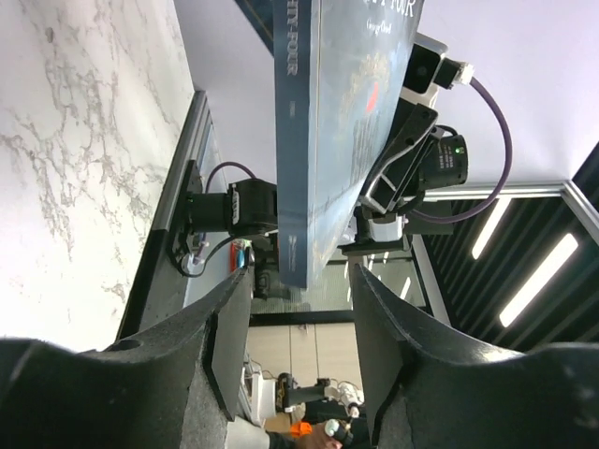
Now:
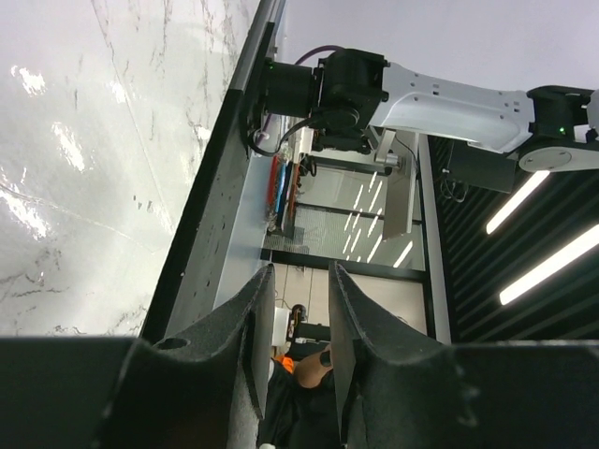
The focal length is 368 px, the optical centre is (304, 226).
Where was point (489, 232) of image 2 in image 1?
[475, 257]
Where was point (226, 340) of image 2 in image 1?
on the gripper
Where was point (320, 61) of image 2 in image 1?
[232, 187]
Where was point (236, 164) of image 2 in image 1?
[170, 285]
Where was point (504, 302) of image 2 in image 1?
[506, 323]
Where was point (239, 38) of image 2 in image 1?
[151, 200]
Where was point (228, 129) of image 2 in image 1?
[154, 265]
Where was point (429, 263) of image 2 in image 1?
[428, 297]
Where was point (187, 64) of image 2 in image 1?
[94, 257]
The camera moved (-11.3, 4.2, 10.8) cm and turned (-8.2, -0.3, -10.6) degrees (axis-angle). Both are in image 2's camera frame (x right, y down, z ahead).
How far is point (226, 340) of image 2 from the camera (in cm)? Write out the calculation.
In image 1: it moves with the camera, so can't triangulate
Depth ~ 7.5 cm
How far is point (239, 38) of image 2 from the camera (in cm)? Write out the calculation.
In image 1: (151, 200)
Lens distortion: small
Without the rotation = (151, 200) rotated by (8.2, 0.3, 10.6) degrees = (162, 118)
Shift in y = 118 - 38 = 80 px
Pixels from centre = 118 - 226 = -108 px
Depth = (focal length * move down - pixels from centre * move ahead) / shift = (368 * 4.2 - (-108) * 10.8) / 80 = (1545.6 - (-1166.4)) / 80 = 2712 / 80 = 33.9 cm
